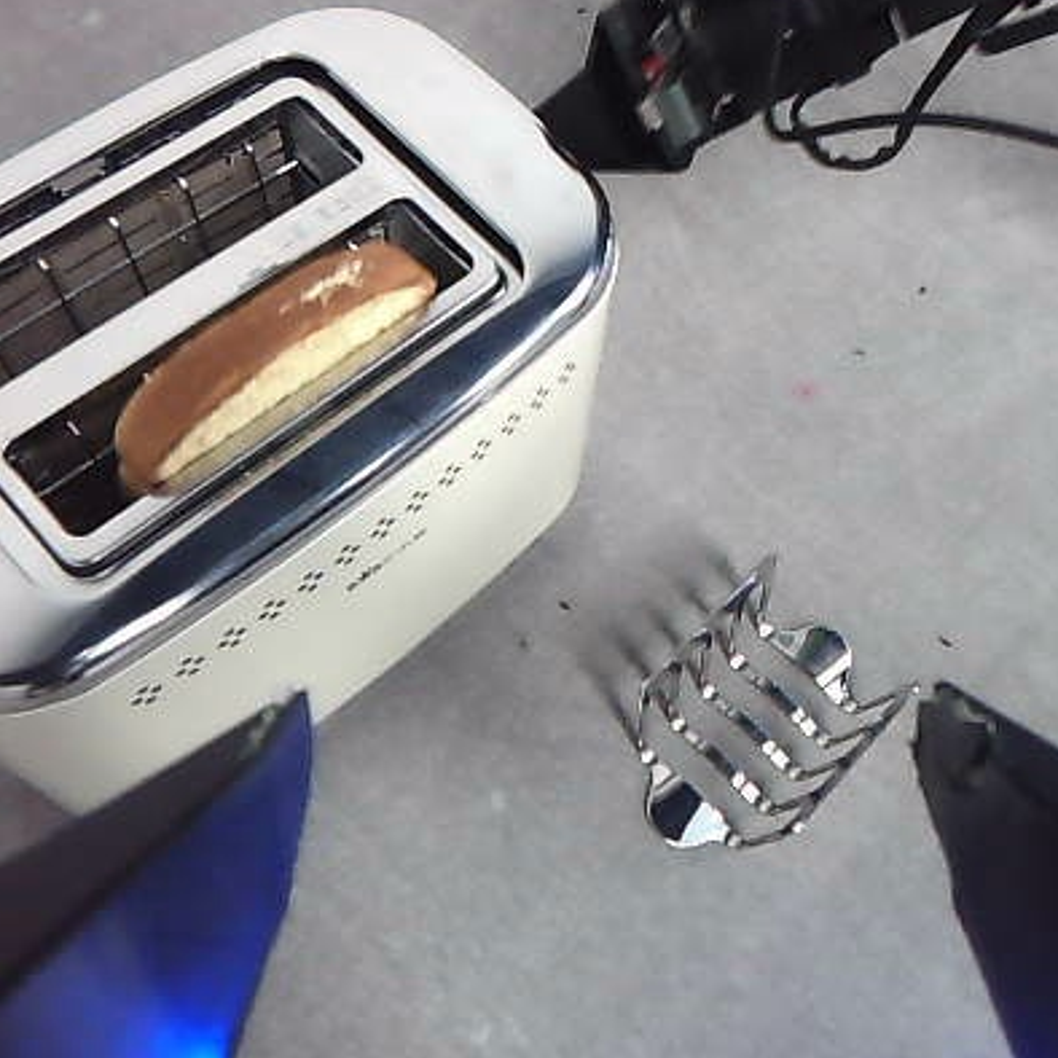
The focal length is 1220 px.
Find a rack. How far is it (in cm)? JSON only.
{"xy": [755, 707], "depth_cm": 50.9}
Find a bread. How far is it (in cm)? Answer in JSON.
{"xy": [280, 363], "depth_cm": 33.3}
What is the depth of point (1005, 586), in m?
0.55
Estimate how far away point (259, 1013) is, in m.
0.44
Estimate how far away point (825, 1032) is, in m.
0.46
